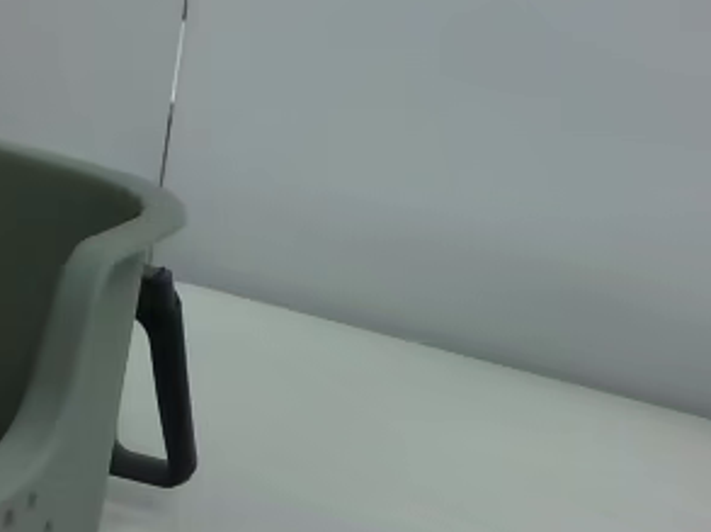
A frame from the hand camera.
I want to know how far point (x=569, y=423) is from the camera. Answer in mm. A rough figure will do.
835mm

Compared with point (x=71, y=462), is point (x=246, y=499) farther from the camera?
Yes

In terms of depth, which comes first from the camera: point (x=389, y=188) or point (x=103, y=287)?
Point (x=103, y=287)

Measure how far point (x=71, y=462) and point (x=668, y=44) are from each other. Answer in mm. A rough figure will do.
634mm

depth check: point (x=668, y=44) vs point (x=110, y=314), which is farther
Point (x=668, y=44)

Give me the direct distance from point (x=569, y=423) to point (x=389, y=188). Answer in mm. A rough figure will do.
196mm

